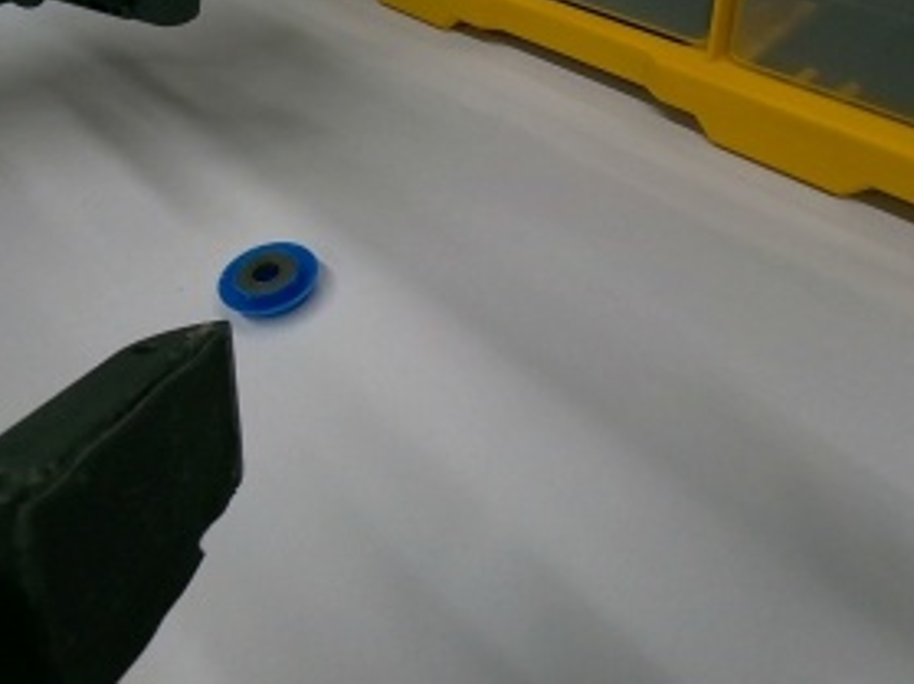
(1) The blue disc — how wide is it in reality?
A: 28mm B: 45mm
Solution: A
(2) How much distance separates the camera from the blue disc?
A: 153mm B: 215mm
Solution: B
